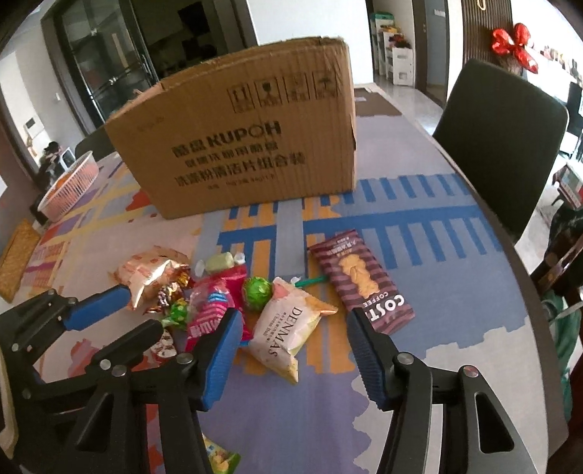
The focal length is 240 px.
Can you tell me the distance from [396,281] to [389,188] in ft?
0.364

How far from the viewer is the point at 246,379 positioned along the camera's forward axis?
5.55 inches

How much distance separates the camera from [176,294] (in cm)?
18.2

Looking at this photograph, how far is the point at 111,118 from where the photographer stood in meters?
0.163

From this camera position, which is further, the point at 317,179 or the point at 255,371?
the point at 317,179

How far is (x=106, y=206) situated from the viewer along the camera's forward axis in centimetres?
35.7

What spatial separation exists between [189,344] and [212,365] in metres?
0.085

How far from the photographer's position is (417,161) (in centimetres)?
25.5

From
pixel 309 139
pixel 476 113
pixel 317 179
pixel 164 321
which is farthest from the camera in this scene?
pixel 476 113

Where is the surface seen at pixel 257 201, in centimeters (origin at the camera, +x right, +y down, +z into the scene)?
(-3.6, -3.8, 24.8)

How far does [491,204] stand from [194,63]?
12.311ft

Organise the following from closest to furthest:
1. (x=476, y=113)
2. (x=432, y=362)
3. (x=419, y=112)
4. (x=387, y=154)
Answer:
(x=432, y=362) < (x=387, y=154) < (x=476, y=113) < (x=419, y=112)

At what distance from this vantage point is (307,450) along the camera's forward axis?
0.102 m

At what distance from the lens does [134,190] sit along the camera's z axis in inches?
14.14

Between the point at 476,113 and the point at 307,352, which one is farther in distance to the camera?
the point at 476,113

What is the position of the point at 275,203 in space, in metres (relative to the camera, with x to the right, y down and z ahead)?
(-0.017, -0.035, 0.248)

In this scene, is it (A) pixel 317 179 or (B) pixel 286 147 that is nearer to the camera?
(B) pixel 286 147

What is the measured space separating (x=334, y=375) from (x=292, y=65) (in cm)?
21.3

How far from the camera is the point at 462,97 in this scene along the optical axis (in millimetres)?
444

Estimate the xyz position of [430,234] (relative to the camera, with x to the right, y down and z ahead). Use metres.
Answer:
(0.125, -0.003, 0.187)

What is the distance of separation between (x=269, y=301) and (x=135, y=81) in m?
1.857

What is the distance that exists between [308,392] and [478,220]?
222 mm

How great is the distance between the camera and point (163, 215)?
0.854 ft
